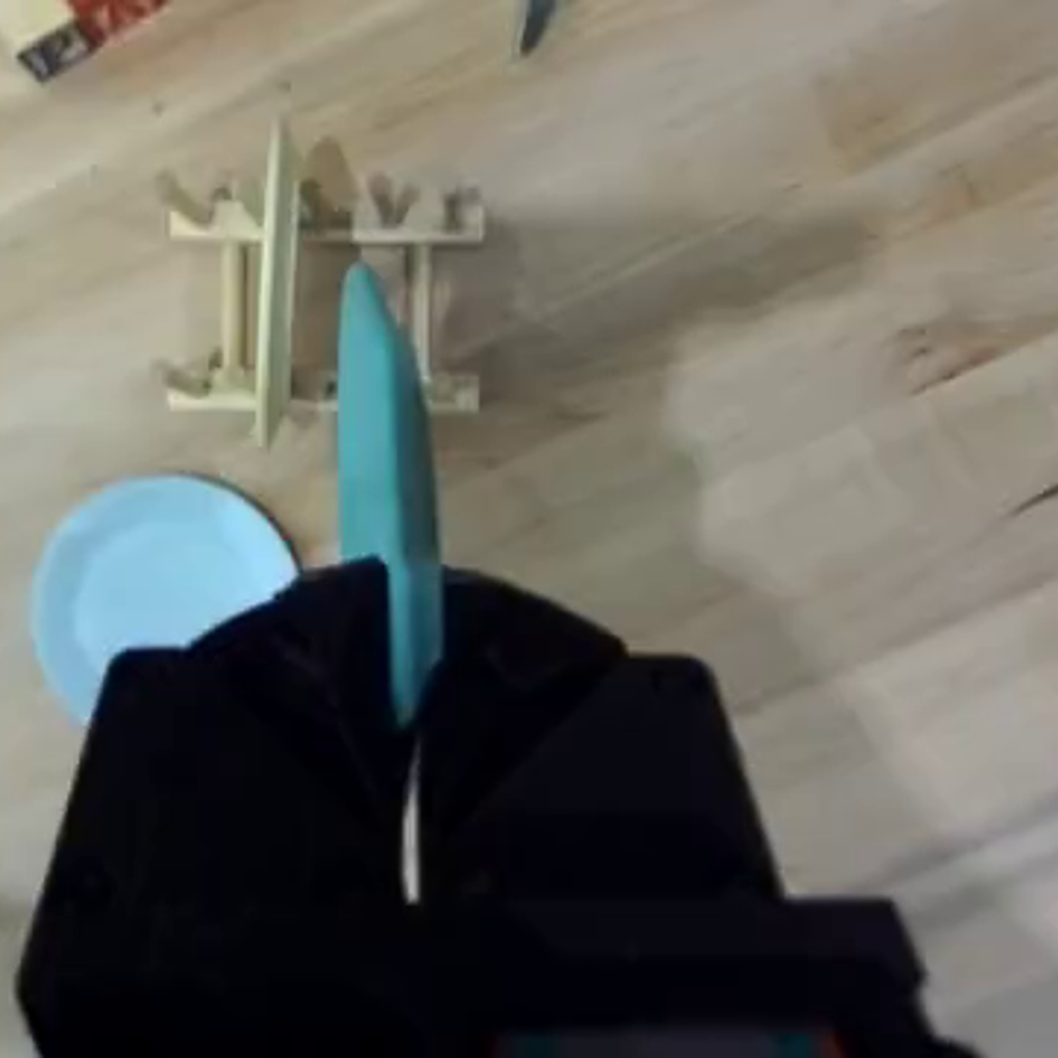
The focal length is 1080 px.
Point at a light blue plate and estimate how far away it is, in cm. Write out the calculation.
Position in the image: (166, 556)
Opposite edges: (37, 644), (247, 503)
Size in the image = sqrt((247 - 37)^2 + (644 - 503)^2) = 253 px
True size: about 10.7 cm
Distance = focal length * true size / size in the image = 1080 * 10.7 / 253 = 45.7 cm
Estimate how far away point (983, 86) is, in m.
0.43
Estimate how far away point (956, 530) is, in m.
0.43
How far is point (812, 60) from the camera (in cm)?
43.0
